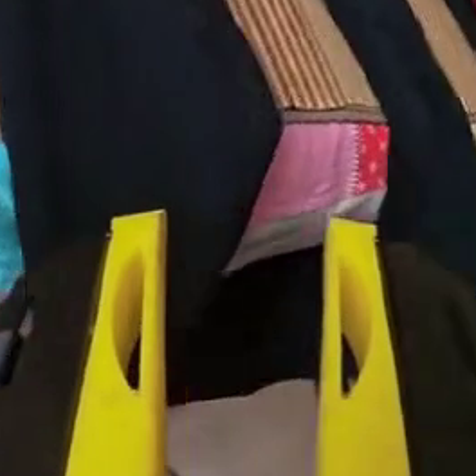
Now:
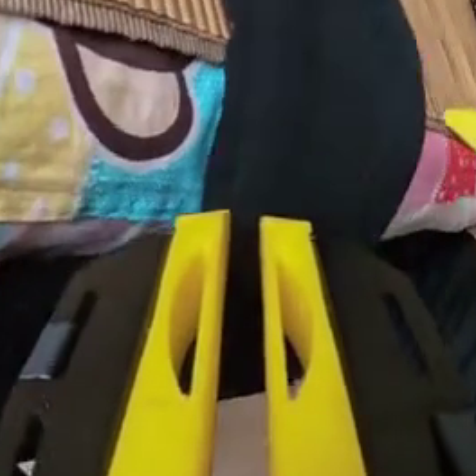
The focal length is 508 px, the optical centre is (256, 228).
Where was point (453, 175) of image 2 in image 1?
[371, 163]
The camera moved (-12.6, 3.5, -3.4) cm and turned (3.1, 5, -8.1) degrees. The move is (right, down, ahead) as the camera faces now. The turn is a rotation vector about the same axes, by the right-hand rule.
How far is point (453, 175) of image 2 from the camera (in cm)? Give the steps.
Match in image 1: (371, 163)
Lens distortion: too large to triangulate
Depth by eye: about 47.3 cm
